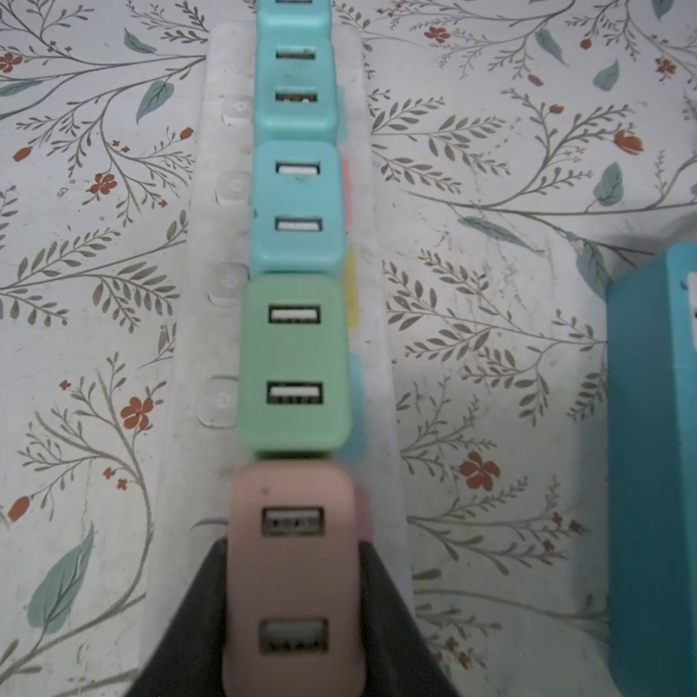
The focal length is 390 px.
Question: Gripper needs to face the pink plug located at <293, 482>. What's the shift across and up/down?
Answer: 1 millimeter right, then 27 millimeters up

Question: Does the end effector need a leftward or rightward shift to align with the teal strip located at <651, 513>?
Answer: Right

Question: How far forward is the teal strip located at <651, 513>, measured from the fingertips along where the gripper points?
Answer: 32 millimeters

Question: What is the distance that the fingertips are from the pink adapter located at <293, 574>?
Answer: 22 millimeters

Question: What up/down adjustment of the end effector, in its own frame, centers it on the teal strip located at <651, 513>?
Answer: 23 millimeters down

